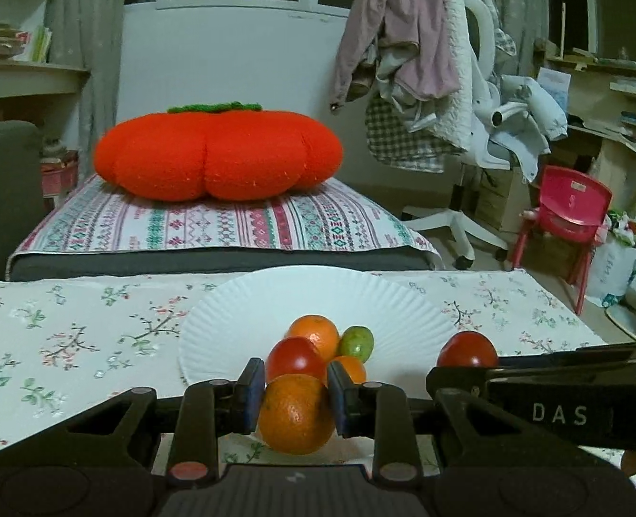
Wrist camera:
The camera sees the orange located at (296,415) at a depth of 12.5 centimeters.
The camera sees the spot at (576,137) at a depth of 124.0 centimeters.
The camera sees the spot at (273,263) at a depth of 39.6 centimeters.
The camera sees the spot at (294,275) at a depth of 33.1 centimeters.
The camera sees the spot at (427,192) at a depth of 202.0 centimeters.
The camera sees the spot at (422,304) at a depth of 30.1 centimeters.
